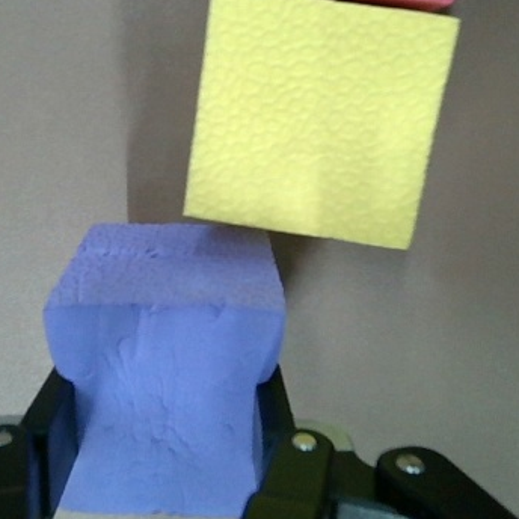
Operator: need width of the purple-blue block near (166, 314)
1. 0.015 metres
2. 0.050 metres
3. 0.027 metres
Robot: 2
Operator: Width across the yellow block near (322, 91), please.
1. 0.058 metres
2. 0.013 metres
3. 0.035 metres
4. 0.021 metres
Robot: 1
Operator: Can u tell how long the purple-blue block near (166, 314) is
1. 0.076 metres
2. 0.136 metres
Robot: 1
